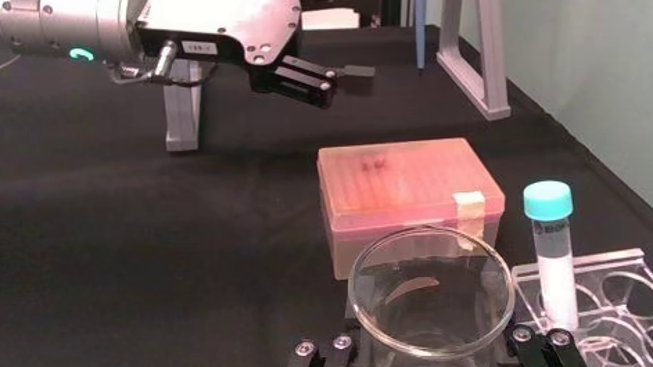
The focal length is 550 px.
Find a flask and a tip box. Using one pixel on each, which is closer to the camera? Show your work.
Flask: at (431, 308), depth: about 15.4 cm
Tip box: at (405, 198), depth: about 35.8 cm
Comparison: 15.4 < 35.8
Closer: flask
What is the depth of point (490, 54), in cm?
55.9
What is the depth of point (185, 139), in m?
0.476
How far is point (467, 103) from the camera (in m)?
0.600
